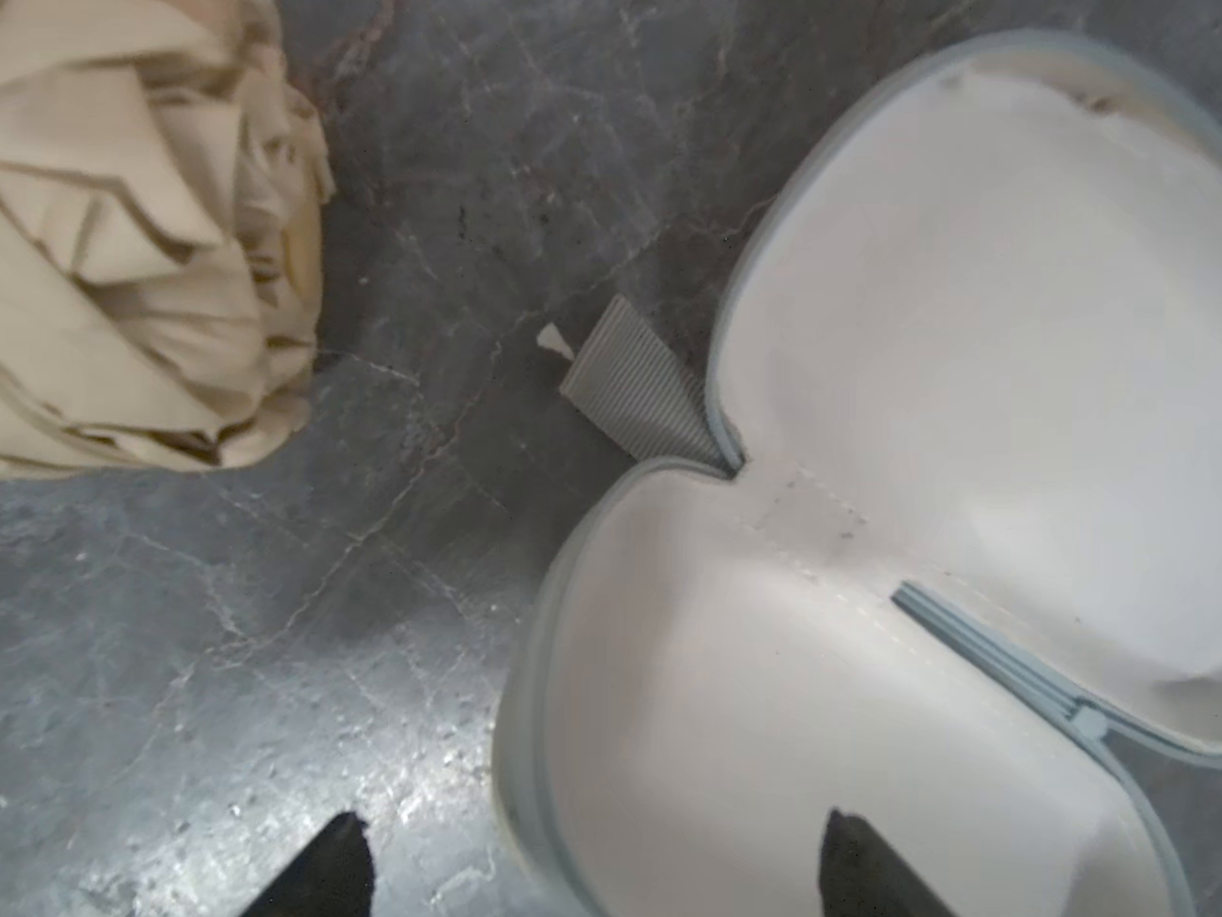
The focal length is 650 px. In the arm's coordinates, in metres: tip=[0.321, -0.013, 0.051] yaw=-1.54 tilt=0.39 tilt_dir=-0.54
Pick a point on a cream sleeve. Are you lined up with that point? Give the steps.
Cream sleeve: at (66, 263)
Spot straight below the gripper: (567, 698)
Error right in the image ≈ -0.062 m
Error up in the image ≈ 0.075 m
Image right, in the arm's axes = (cos(yaw), sin(yaw)) = (cos(-1.54), sin(-1.54)) = (0.031, -1.000)
Image up, in the arm's axes = (-sin(yaw), cos(yaw)) = (1.000, 0.031)
Move = error right × image right + error up × image up = -0.062 × (0.031, -1.000) + 0.075 × (1.000, 0.031) = (0.073, 0.064) m
Goal = tip + move = (0.321, -0.013) + (0.073, 0.064) = (0.394, 0.051) m
Length of the move = √(0.073² + 0.064²) = 0.097 m
Lined up (within 0.02 m)? 0.097 ≥ 0.02, so no
